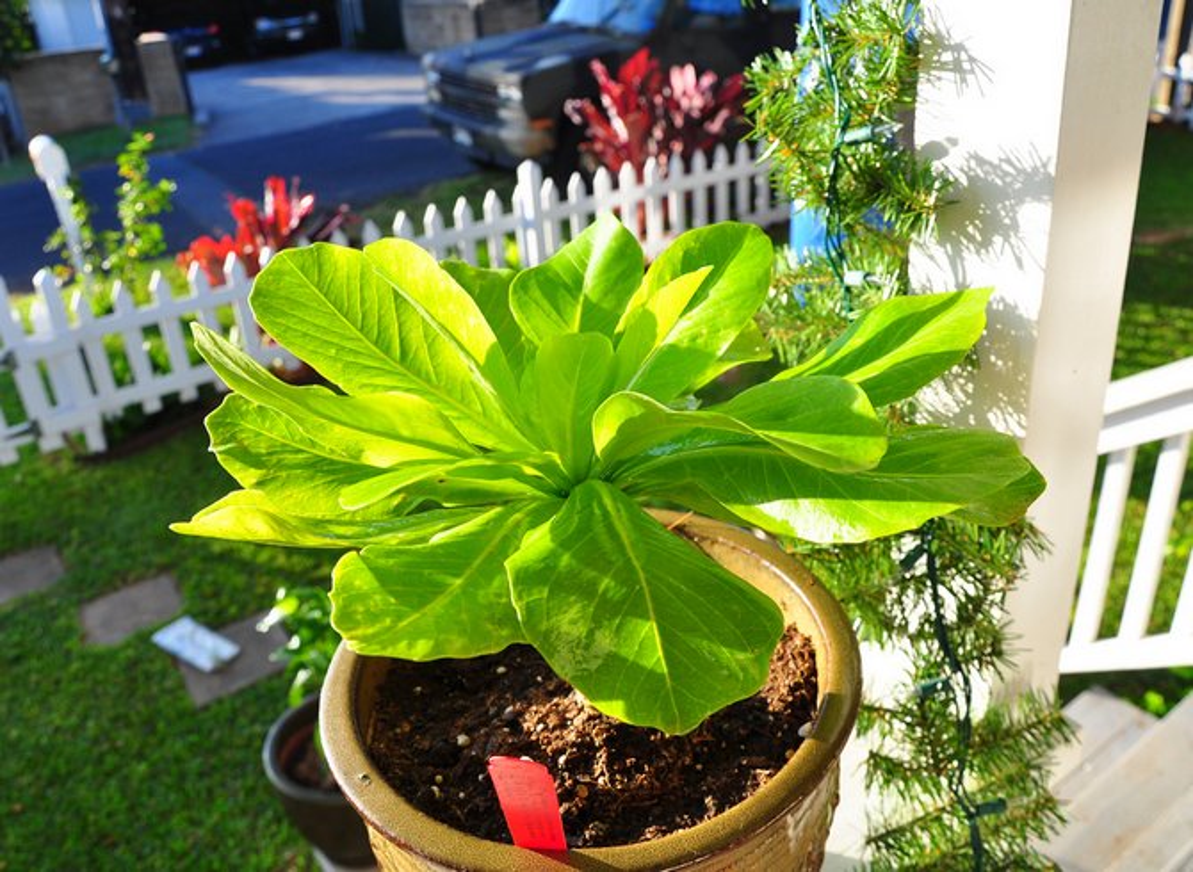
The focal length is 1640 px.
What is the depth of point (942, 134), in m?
1.474
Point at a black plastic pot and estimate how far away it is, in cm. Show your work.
Pixel: (314, 801)
Opposite edges: (278, 719), (349, 865)
Apparent size = √((349 - 278)² + (865 - 719)²) = 162 px
Actual size ≈ 22.5 cm
Depth = focal length × actual size / apparent size = 1640 × 22.5 / 162 = 227.8 cm
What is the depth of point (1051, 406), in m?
1.532
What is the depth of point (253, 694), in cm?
283.5
